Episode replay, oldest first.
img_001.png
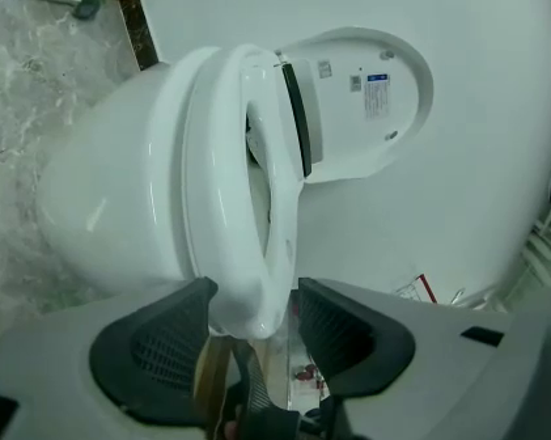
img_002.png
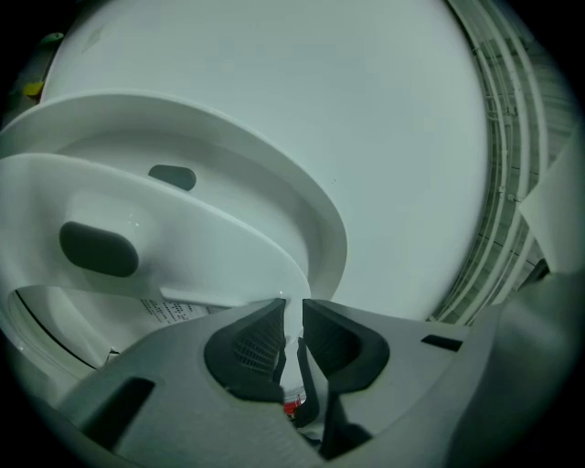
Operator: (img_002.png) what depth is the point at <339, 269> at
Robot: Maybe 19.1 cm.
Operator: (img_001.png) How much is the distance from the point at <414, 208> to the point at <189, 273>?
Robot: Somewhere around 104.6 cm.
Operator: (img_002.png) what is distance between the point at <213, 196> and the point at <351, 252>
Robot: 19.9 cm
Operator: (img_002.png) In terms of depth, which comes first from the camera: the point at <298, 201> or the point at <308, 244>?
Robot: That would be the point at <298, 201>.
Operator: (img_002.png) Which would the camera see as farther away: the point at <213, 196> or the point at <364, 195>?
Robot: Farther: the point at <364, 195>
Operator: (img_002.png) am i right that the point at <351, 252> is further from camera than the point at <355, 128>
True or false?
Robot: True.
